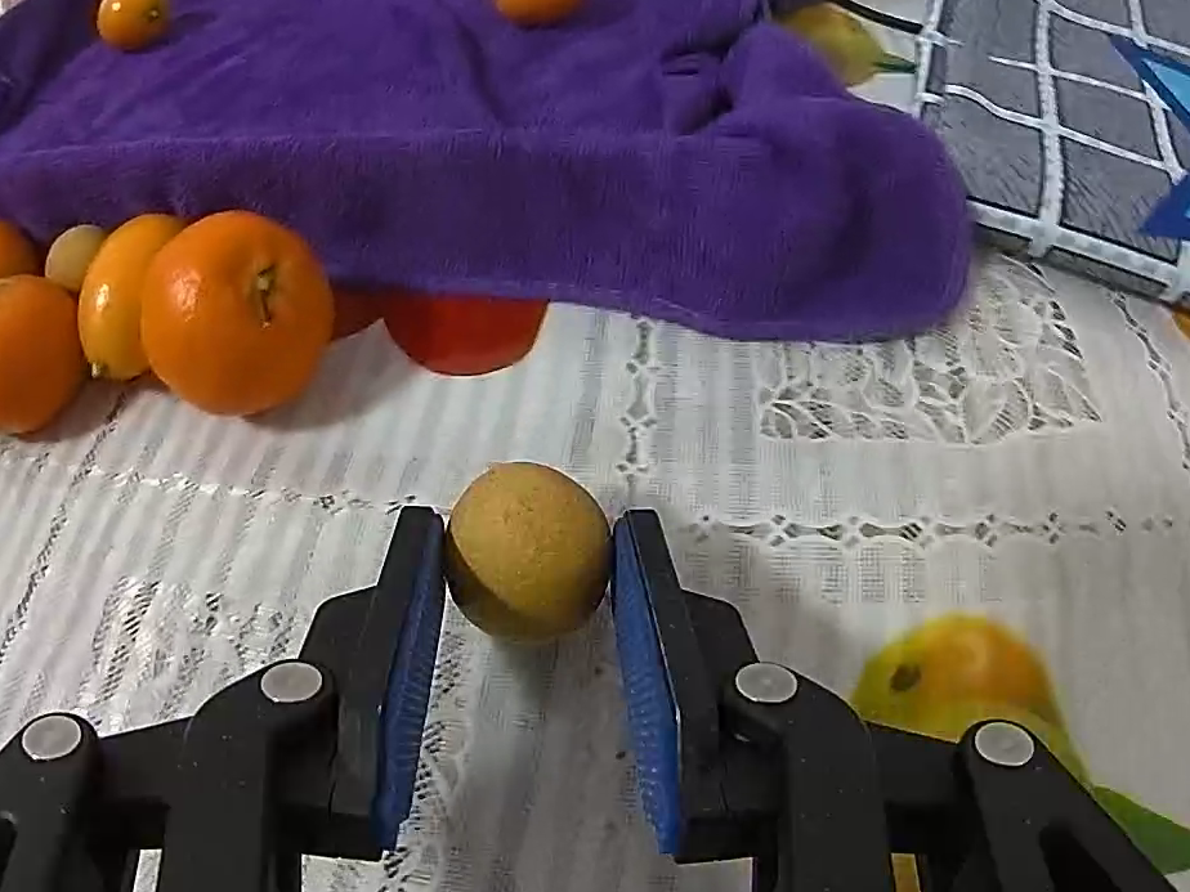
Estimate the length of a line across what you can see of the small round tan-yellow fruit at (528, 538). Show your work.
Actual span ≈ 2.7 cm
Edge pixels: (528, 462), (528, 644)
Apparent span = 644 - 462 = 182 px
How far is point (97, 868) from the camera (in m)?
0.053
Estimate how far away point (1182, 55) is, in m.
0.193
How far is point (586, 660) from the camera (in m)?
0.124
